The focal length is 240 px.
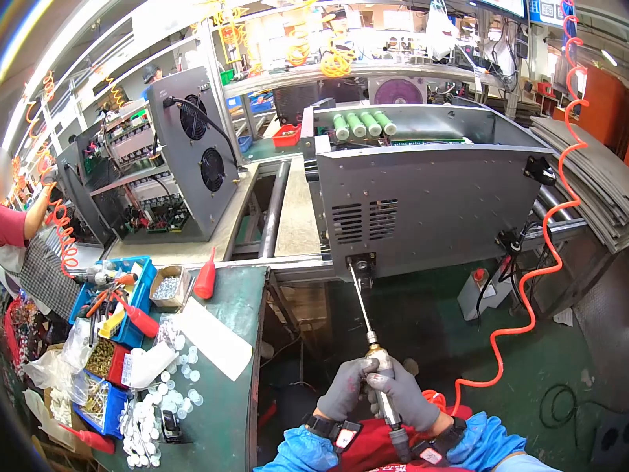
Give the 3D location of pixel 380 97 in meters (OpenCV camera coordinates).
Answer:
(0.330, -0.714, 1.064)

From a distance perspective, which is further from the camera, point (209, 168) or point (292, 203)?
point (292, 203)

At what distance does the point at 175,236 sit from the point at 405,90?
126.3 centimetres

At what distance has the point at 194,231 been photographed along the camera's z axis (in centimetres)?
77.1

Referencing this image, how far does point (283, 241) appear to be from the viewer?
69.8 cm

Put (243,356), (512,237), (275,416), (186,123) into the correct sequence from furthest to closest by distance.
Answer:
1. (275,416)
2. (186,123)
3. (512,237)
4. (243,356)

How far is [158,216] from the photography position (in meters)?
0.821

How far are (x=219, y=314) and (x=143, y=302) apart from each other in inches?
9.59

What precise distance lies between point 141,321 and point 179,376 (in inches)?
6.60

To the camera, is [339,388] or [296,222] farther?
[296,222]

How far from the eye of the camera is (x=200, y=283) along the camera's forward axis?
556mm

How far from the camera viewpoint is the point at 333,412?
0.328 m

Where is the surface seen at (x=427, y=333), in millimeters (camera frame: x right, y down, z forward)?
(638, 568, 1199)

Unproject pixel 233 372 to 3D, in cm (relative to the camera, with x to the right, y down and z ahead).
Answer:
(-16.9, 27.6, 41.4)

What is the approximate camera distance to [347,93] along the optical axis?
5.329 ft

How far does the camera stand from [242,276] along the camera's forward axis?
601 millimetres

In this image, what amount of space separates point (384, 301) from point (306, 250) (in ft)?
2.591

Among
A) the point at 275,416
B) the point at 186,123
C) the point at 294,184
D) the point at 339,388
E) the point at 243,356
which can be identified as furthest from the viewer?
the point at 294,184

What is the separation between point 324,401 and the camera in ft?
1.122

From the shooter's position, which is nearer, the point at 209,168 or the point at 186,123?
the point at 186,123

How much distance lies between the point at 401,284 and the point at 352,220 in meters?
0.947

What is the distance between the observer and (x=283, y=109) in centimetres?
133.3

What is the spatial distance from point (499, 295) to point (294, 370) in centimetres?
119.7
